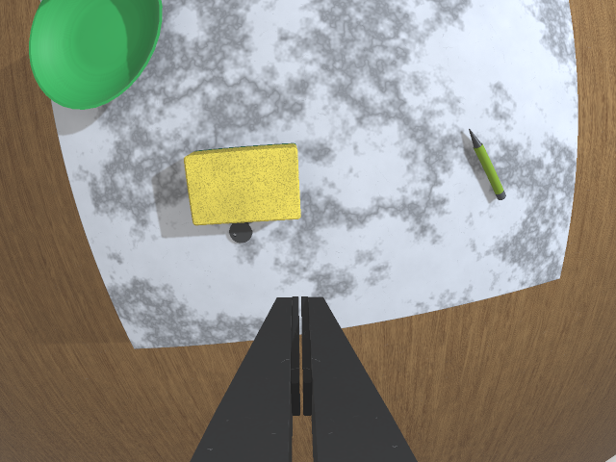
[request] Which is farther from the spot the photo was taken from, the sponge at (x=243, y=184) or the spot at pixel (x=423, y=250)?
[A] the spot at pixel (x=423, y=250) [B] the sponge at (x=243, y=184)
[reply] A
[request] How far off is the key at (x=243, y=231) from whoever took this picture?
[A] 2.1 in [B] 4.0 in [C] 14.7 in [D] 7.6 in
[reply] C
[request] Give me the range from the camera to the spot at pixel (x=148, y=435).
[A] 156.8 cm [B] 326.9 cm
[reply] A
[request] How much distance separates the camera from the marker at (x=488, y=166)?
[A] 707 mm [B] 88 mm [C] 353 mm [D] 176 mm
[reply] C
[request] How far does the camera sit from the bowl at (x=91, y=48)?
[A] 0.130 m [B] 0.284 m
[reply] B
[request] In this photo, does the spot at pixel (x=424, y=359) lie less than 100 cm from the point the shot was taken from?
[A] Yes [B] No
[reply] B
